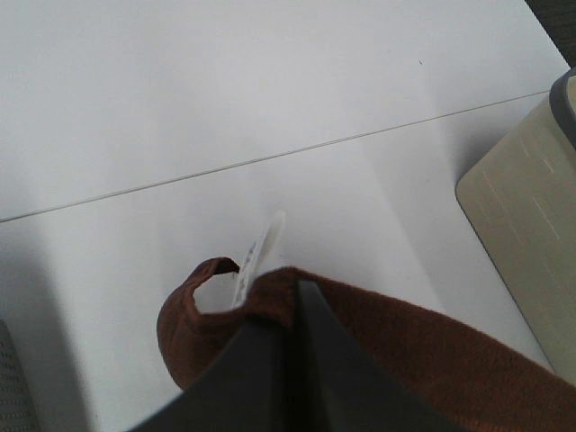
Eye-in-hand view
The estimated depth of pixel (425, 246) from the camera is 0.561 m.
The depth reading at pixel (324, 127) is 0.602 m.
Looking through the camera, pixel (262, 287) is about 0.110 m away.
